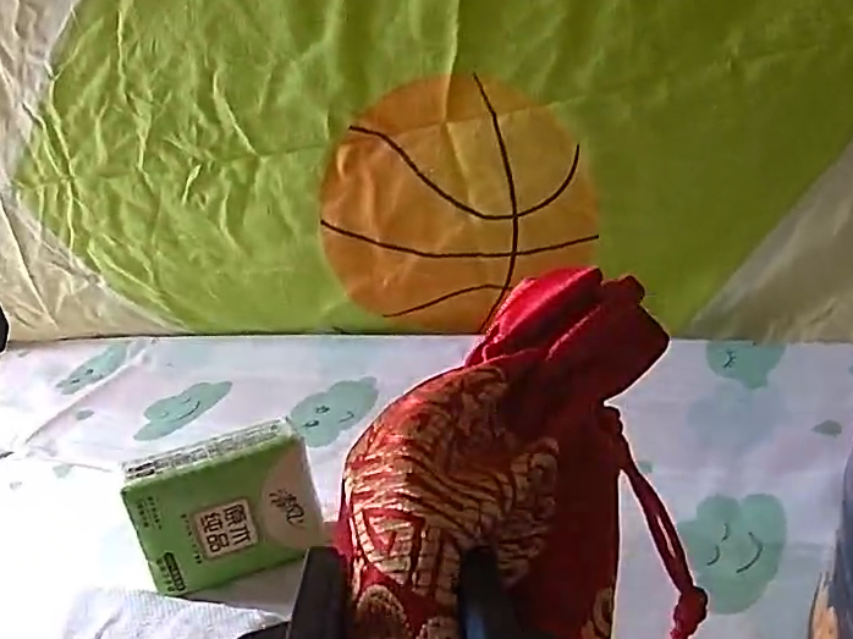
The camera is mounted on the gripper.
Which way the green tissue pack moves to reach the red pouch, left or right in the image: right.
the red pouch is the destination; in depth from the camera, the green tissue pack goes closer
